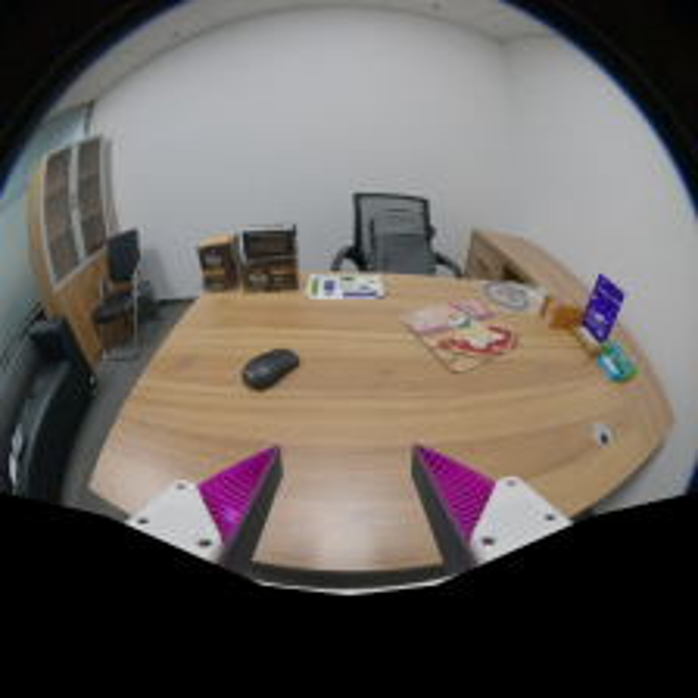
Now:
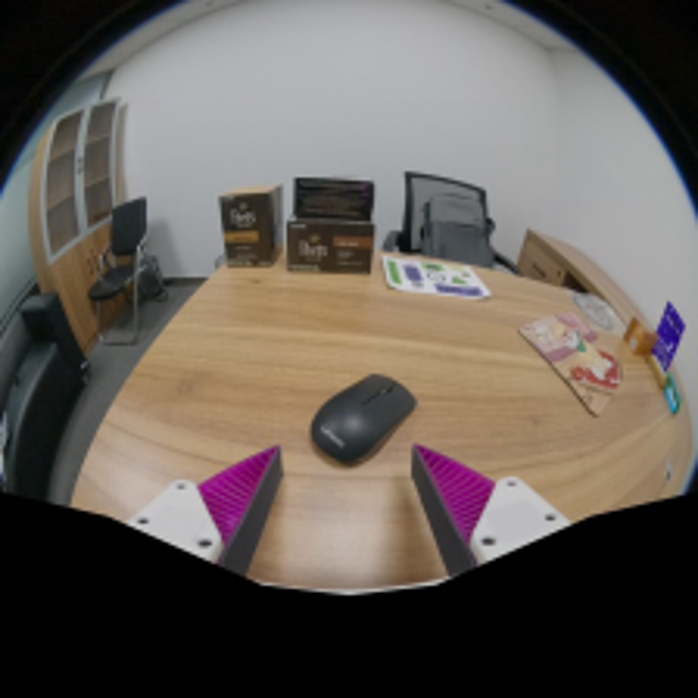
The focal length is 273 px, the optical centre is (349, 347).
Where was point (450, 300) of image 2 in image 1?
[350, 302]
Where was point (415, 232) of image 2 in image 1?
[365, 245]
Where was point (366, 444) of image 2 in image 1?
[265, 377]
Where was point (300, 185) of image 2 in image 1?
[246, 236]
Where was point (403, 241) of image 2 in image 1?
[354, 254]
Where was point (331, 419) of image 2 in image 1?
[250, 367]
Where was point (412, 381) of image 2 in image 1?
[304, 351]
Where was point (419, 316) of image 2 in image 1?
[321, 314]
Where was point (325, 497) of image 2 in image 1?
[246, 405]
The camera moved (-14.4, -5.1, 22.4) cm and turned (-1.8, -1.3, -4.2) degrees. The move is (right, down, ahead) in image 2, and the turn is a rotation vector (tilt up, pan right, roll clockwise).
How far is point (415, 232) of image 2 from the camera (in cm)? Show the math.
Match in image 1: (365, 245)
Lens distortion: too large to triangulate
Estimated depth ≈ 115.3 cm
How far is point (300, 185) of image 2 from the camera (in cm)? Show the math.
Match in image 1: (246, 236)
Lens distortion: too large to triangulate
Estimated depth ≈ 37.9 cm
